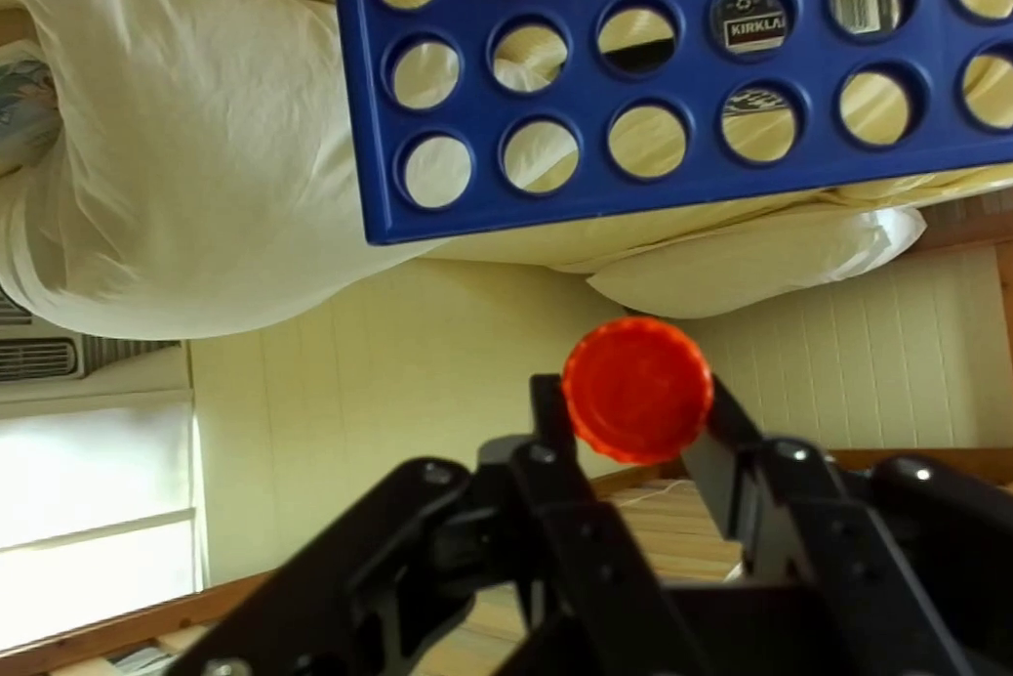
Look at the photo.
Measure the width of the orange-red chip from the image. In meters, please.
=> 0.031
Estimate the camera's range to the orange-red chip. In meters, please.
=> 0.150
